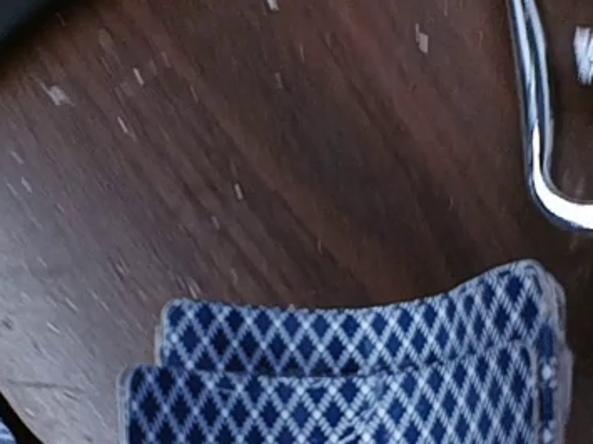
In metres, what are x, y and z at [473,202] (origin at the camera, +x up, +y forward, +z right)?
(0.006, 0.158, 0.051)

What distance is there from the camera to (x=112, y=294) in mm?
153

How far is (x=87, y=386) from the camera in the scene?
0.150 metres

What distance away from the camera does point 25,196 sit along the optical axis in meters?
0.155

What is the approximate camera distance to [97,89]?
0.521 feet

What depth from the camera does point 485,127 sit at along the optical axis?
16.1cm

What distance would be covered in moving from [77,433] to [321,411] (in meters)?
0.118

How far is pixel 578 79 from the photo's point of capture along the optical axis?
161 millimetres

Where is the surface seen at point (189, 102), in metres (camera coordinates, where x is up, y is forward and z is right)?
(0.034, 0.159, -0.031)

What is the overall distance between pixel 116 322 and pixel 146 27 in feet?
0.285

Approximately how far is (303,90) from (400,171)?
0.036 m

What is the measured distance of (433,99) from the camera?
161 mm

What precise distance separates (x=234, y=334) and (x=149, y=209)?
0.319 feet

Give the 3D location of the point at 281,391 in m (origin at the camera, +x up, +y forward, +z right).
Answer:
(-0.019, 0.061, -0.002)

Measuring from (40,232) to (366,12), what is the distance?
0.115 metres

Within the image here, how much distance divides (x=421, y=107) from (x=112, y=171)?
0.090 m

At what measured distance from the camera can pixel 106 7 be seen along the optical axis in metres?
0.161

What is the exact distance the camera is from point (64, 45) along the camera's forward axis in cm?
16.0
